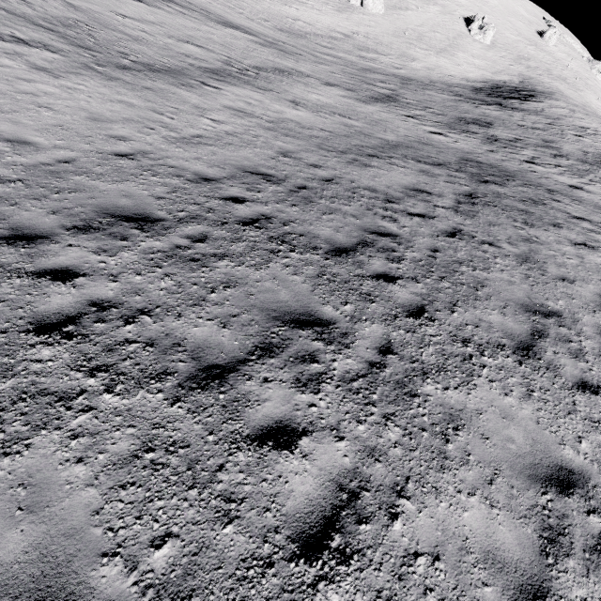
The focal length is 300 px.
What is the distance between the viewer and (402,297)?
20.0ft

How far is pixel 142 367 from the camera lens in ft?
12.6

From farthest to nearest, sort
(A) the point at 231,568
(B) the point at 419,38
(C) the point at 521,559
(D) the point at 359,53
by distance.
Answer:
1. (B) the point at 419,38
2. (D) the point at 359,53
3. (C) the point at 521,559
4. (A) the point at 231,568

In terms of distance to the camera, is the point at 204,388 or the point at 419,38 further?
the point at 419,38

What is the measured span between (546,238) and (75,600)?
43.7ft

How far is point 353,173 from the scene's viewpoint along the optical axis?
10641 mm

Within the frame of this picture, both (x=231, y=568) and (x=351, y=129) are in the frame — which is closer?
(x=231, y=568)

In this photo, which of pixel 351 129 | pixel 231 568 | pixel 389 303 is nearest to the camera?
pixel 231 568

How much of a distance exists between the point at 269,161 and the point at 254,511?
9386 millimetres

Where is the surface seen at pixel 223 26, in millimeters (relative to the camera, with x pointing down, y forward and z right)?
(-23015, 25266, -6514)

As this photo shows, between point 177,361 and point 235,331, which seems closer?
point 177,361

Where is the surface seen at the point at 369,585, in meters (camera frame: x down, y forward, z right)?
(2.67, 2.81, 0.65)

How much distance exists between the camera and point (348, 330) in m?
5.11

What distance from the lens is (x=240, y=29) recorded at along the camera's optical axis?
90.3ft

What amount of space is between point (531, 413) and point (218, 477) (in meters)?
4.74

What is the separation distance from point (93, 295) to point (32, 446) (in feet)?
7.11

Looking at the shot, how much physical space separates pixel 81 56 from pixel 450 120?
2256 centimetres

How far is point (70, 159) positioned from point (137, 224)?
10.4ft

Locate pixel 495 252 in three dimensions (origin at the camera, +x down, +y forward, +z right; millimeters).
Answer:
(-1368, 8500, 5512)

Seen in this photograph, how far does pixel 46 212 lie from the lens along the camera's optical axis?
558cm

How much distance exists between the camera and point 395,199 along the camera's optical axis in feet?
31.9

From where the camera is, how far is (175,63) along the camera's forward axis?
1472 centimetres

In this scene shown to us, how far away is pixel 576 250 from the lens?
9953 millimetres
